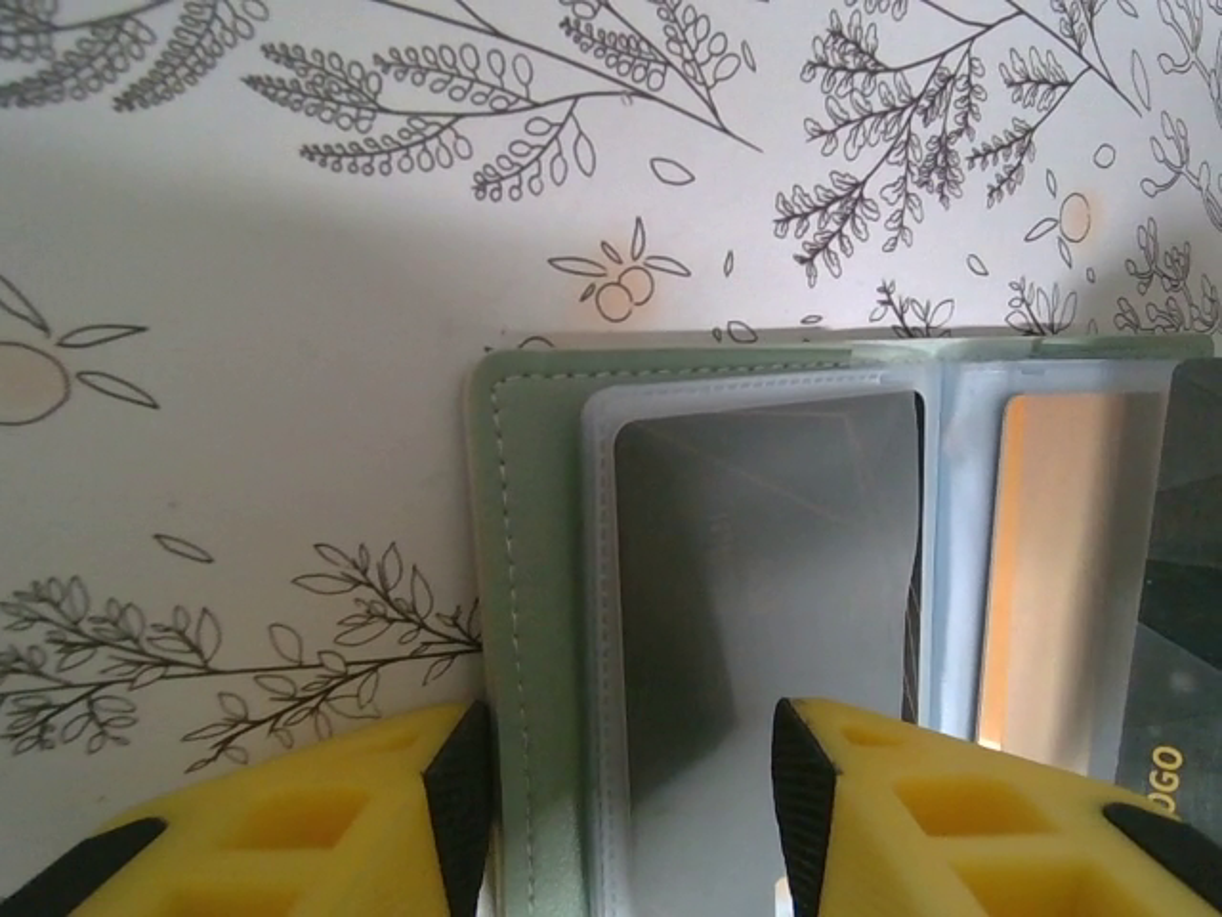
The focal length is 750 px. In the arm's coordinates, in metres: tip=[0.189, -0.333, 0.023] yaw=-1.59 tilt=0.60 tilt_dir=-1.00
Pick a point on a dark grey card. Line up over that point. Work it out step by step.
Dark grey card: pixel (764, 554)
Going straight down, the gripper lands at: (630, 731)
Error right in the picture ≈ 0.021 m
Error up in the picture ≈ 0.020 m
Picture right, in the arm's axes = (cos(yaw), sin(yaw)) = (cos(-1.59), sin(-1.59)) = (-0.019, -1.000)
Picture up, in the arm's axes = (-sin(yaw), cos(yaw)) = (1.000, -0.019)
Move = error right × picture right + error up × picture up = 0.021 × (-0.019, -1.000) + 0.020 × (1.000, -0.019) = (0.020, -0.021) m
Target = tip + move = (0.189, -0.333) + (0.020, -0.021) = (0.209, -0.354) m
Length of the move = √(0.020² + (-0.021)²) = 0.029 m
Already lined up (within 0.02 m)? 0.029 ≥ 0.02, so no
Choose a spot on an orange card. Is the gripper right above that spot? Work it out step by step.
Orange card: pixel (1060, 554)
Going straight down, the gripper lands at: (630, 731)
Error right in the picture ≈ 0.085 m
Error up in the picture ≈ 0.012 m
Picture right, in the arm's axes = (cos(yaw), sin(yaw)) = (cos(-1.59), sin(-1.59)) = (-0.019, -1.000)
Picture up, in the arm's axes = (-sin(yaw), cos(yaw)) = (1.000, -0.019)
Move = error right × picture right + error up × picture up = 0.085 × (-0.019, -1.000) + 0.012 × (1.000, -0.019) = (0.010, -0.085) m
Target = tip + move = (0.189, -0.333) + (0.010, -0.085) = (0.199, -0.418) m
Length of the move = √(0.010² + (-0.085)²) = 0.086 m
Lined up (within 0.02 m)? 0.086 ≥ 0.02, so no
